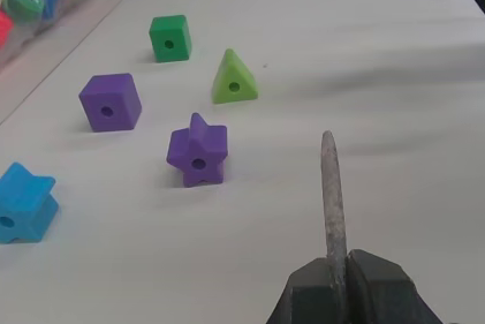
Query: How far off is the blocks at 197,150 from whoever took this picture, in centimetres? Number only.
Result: 24.5
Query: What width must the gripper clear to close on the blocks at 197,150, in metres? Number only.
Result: 0.032
